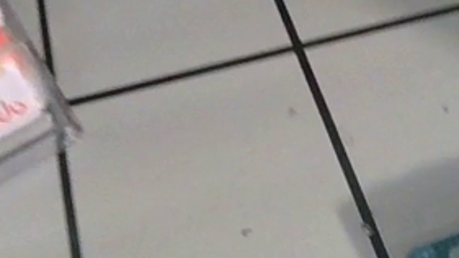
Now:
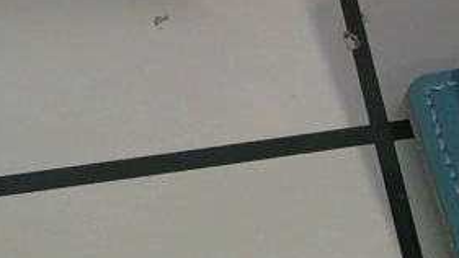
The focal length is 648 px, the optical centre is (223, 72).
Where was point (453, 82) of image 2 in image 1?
[433, 250]
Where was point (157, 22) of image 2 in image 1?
[244, 233]
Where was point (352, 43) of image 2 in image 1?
[368, 231]
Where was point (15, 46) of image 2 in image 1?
out of view
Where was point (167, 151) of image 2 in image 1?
out of view
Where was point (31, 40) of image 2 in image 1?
[169, 256]
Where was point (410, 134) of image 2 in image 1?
out of view
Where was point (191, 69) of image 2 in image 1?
out of view
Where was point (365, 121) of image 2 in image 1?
out of view
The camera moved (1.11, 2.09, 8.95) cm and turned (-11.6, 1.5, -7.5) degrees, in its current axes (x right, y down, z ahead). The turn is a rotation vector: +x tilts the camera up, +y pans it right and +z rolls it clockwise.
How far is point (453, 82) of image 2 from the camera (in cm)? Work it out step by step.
Same point in image 1: (433, 250)
Lens distortion: small
Corrected for the turn = (433, 250) rotated by (11.6, -1.5, 7.5) degrees = (391, 137)
Shift in x = 391 − 453 = -62 px
Pixels from centre = 391 − 223 = 168 px
Depth = (focal length × move right − pixels from centre × move ahead) / shift = (648 × 1.11 − 168 × 8.95) / (-62) = (719.28 − 1503.6) / (-62) = -784.32 / (-62) = 12.7 cm
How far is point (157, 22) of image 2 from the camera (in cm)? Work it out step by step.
Same point in image 1: (244, 233)
Lens distortion: small
Corrected for the turn = (244, 233) rotated by (11.6, -1.5, 7.5) degrees = (215, 99)
Shift in y = 99 − 22 = 77 px
Pixels from centre = 99 − 72 = 27 px
Depth = (focal length × move down − pixels from centre × move ahead) / shift = (648 × 2.09 − 27 × 8.95) / 77 = (1354.32 − 241.65) / 77 = 1112.67 / 77 = 14.5 cm
